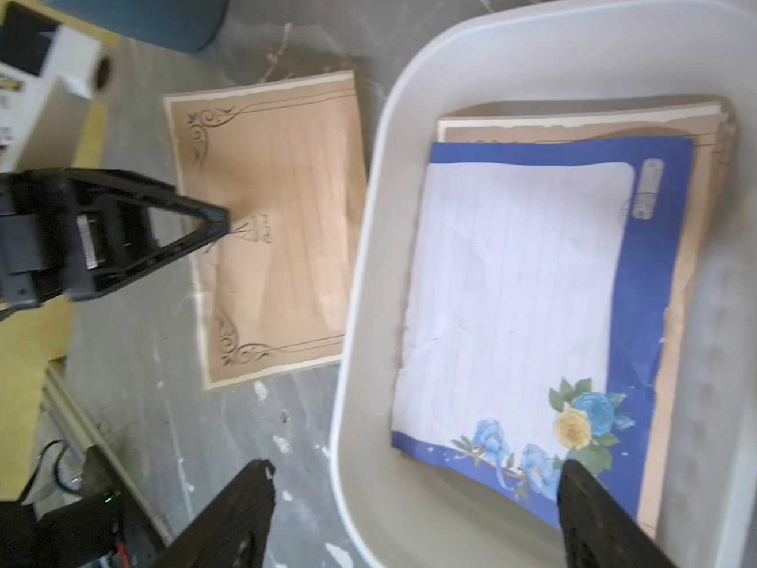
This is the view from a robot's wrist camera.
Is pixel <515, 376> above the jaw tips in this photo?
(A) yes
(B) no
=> (A)
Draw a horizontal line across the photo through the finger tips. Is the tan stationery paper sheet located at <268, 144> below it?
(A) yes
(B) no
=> (B)
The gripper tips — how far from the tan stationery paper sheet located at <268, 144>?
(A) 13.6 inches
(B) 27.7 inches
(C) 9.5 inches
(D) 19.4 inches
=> (C)
